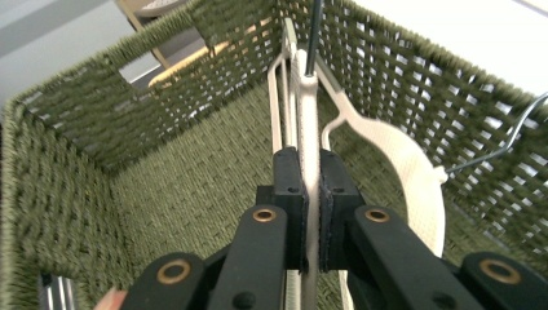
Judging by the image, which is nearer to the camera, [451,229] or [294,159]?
[294,159]

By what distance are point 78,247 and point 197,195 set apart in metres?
0.105

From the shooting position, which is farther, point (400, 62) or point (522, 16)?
point (522, 16)

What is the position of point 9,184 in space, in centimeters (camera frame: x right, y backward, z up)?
(-16.2, -17.0, -1.8)

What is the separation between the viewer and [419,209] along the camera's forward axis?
0.078m

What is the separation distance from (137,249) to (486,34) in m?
0.426

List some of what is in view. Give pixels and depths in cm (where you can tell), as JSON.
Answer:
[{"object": "cream plastic hanger", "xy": [402, 155]}, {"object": "green woven basket", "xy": [181, 181], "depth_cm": 28.8}]

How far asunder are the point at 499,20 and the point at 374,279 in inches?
15.05

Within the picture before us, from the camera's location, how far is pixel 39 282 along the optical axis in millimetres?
149

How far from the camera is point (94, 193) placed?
259 mm

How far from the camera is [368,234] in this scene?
6.5 cm

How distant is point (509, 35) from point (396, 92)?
0.206 metres

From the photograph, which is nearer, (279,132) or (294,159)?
(294,159)

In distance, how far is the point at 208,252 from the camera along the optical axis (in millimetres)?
242

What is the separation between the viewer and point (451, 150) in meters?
0.190

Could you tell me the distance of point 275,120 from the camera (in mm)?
299

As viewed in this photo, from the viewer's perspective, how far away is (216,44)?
0.928ft

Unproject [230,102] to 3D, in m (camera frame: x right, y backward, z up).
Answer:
(-0.051, -0.328, 0.061)
